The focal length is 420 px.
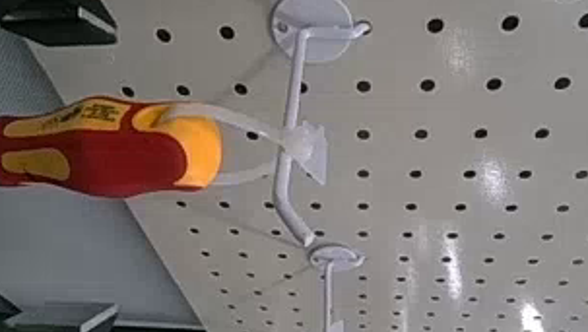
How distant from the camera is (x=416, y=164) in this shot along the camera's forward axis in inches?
8.81

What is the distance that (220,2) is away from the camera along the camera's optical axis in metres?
0.17

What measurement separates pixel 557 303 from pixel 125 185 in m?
0.33

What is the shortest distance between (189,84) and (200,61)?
0.01m

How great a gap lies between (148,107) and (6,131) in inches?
1.80

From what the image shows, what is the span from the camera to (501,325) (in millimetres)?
352

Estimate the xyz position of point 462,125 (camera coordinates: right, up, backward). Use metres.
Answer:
(0.082, 0.020, -0.202)

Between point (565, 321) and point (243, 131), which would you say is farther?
point (565, 321)

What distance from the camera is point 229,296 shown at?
1.180 feet

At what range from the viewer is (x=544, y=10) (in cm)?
15.8

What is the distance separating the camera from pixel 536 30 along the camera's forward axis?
0.537ft

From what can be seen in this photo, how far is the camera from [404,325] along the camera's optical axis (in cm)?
36.8

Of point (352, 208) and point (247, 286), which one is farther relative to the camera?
point (247, 286)

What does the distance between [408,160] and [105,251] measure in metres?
0.30

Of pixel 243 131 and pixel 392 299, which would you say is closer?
pixel 243 131

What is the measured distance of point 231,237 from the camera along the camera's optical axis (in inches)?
11.61

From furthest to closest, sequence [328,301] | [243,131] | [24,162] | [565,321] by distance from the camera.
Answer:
[565,321]
[328,301]
[243,131]
[24,162]

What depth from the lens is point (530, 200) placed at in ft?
0.77

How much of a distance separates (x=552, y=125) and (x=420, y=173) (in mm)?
68

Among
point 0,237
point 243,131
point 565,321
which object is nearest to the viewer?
point 243,131

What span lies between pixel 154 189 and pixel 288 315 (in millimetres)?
284

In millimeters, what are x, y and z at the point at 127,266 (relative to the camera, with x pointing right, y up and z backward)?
(-160, -97, -407)

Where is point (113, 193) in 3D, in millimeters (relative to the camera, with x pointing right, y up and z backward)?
(-54, -8, -128)
